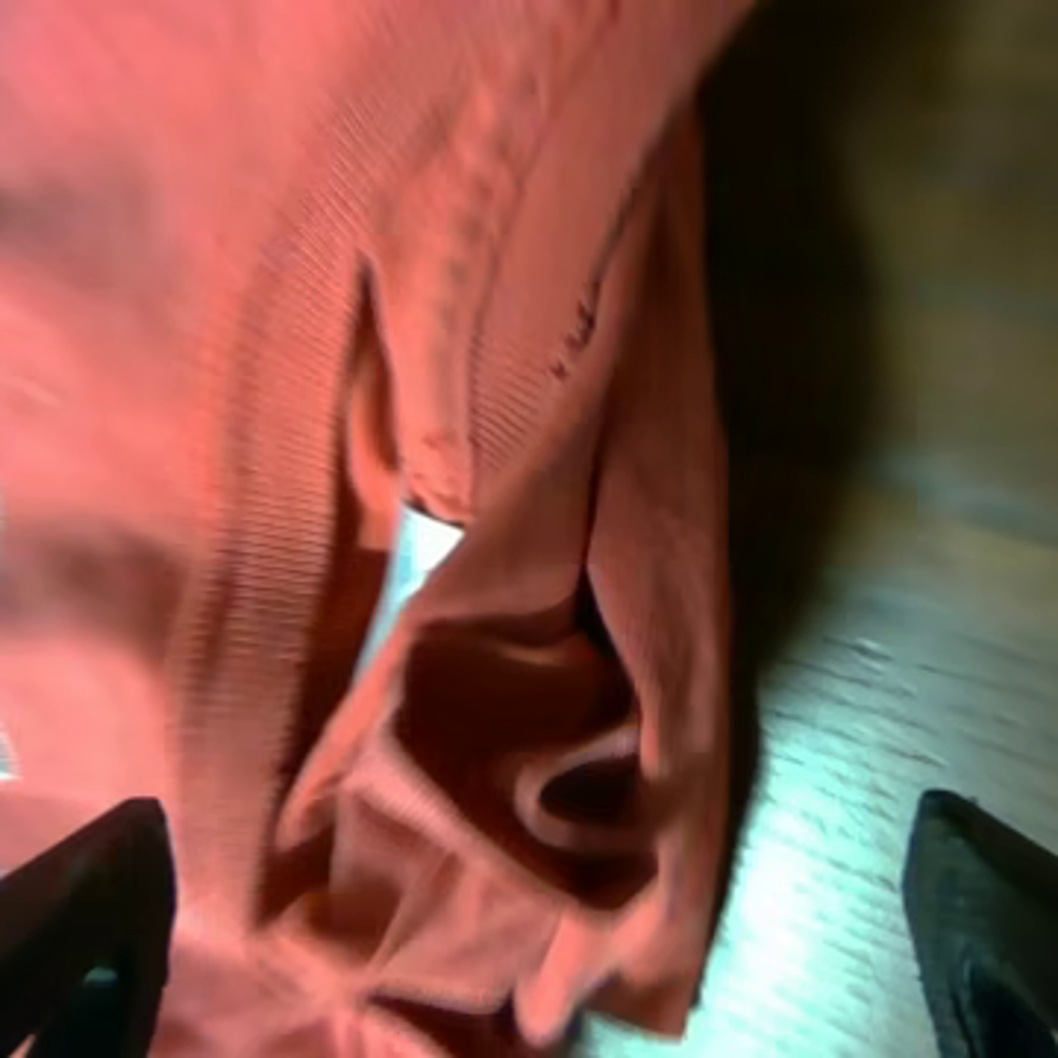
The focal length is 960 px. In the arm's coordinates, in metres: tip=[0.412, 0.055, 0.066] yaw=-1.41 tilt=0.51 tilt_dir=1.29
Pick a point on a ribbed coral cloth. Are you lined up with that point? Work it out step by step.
Ribbed coral cloth: at (268, 298)
Where the gripper would land: (697, 690)
Error right in the image ≈ -0.053 m
Error up in the image ≈ 0.056 m
Image right, in the arm's axes = (cos(yaw), sin(yaw)) = (cos(-1.41), sin(-1.41)) = (0.160, -0.987)
Image up, in the arm's axes = (-sin(yaw), cos(yaw)) = (0.987, 0.160)
Move = error right · image right + error up · image up = -0.053 · (0.160, -0.987) + 0.056 · (0.987, 0.160) = (0.047, 0.061) m
Goal = tip + move = (0.412, 0.055) + (0.047, 0.061) = (0.459, 0.116) m
Distance to move = √(0.047² + 0.061²) = 0.077 m
Lined up (within 0.02 m)? 0.077 ≥ 0.02, so no
